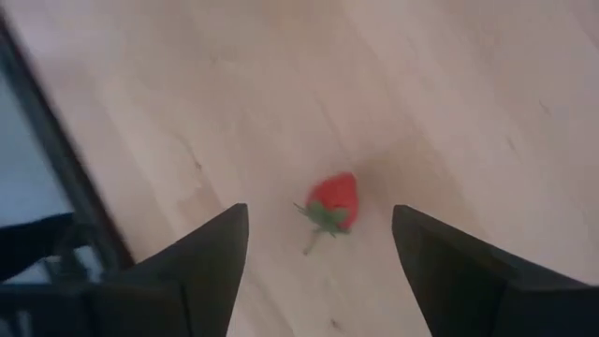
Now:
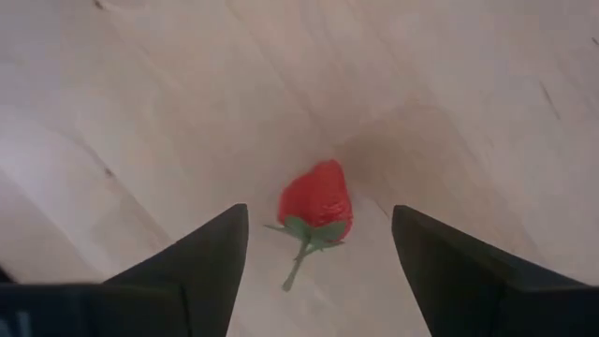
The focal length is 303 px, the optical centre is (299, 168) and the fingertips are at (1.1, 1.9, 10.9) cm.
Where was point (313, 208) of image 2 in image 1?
[330, 200]
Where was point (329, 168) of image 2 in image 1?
[346, 177]
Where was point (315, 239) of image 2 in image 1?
[329, 223]
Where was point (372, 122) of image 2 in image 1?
[381, 148]
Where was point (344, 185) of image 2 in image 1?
[354, 186]
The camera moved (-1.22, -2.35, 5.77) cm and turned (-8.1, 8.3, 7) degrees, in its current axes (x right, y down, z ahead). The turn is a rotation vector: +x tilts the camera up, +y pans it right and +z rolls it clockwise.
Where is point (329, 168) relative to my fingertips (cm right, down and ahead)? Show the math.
Same point in image 1: (346, 177)
Lens distortion: small
Corrected for the turn = (346, 177) rotated by (8.1, -8.3, -7) degrees = (300, 131)
Parallax in y = 131 - 168 = -37 px
Pixels from centre = 131 - 168 = -37 px
Depth = (focal length * move down - pixels from centre * move ahead) / parallax = (303 * (-2.35) - (-37) * 5.77) / (-37) = (-712.05 - (-213.49)) / (-37) = -498.56 / (-37) = 13.5 cm
Right of the camera = (x - centre x) * depth / focal length = (329 - 299) * 13.5 / 303 = 1.3 cm
Down from the camera = (y - centre y) * depth / focal length = (168 - 168) * 13.5 / 303 = 0.0 cm
Offset = (right, down, depth) - fingertips = (1.3, 0.0, 13.5) - (1.1, 1.9, 10.9) = (0.2, -1.9, 2.6) cm
Between the fingers? no
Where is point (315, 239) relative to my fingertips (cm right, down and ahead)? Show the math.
Same point in image 1: (329, 223)
Lens distortion: small
Corrected for the turn = (329, 223) rotated by (8.1, -8.3, -7) degrees = (289, 178)
Parallax in y = 178 - 239 = -61 px
Pixels from centre = 178 - 168 = 10 px
Depth = (focal length * move down - pixels from centre * move ahead) / parallax = (303 * (-2.35) - 10 * 5.77) / (-61) = (-712.05 - 57.7) / (-61) = -769.75 / (-61) = 12.6 cm
Right of the camera = (x - centre x) * depth / focal length = (315 - 299) * 12.6 / 303 = 0.7 cm
Down from the camera = (y - centre y) * depth / focal length = (239 - 168) * 12.6 / 303 = 3.0 cm
Offset = (right, down, depth) - fingertips = (0.7, 3.0, 12.6) - (1.1, 1.9, 10.9) = (-0.4, 1.1, 1.7) cm
Between the fingers? maybe
